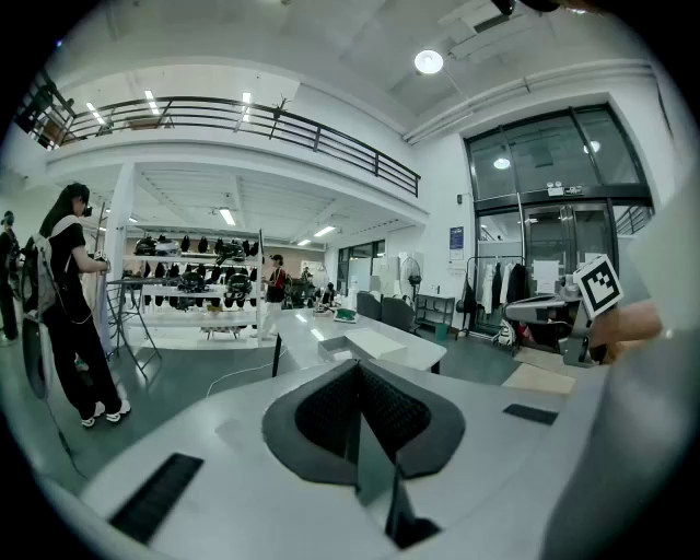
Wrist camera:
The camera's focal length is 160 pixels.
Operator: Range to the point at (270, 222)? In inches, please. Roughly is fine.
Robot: around 174in
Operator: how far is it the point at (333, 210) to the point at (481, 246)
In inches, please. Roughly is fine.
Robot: around 128in
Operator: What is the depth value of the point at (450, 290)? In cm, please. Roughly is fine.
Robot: around 306cm
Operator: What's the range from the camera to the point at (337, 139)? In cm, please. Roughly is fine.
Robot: around 247cm
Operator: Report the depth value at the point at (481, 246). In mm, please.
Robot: around 2800mm
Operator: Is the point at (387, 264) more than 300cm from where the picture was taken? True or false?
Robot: true
